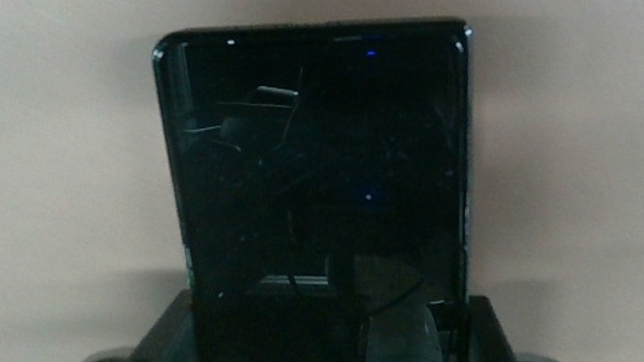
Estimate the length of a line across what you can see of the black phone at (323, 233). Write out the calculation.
True span ~ 6.9 cm
Endpoints: (182, 233), (465, 233)
Apparent span = 465 - 182 = 283 px
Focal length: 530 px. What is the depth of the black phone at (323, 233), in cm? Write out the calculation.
Distance from the camera = focal length * true span / apparent span = 530 * 6.9 / 283 = 12.9 cm
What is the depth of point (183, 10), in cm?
13.5
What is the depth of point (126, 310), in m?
0.161
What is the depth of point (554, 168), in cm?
14.4
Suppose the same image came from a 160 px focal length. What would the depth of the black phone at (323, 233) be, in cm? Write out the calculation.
Distance from the camera = focal length * true span / apparent span = 160 * 6.9 / 283 = 3.9 cm
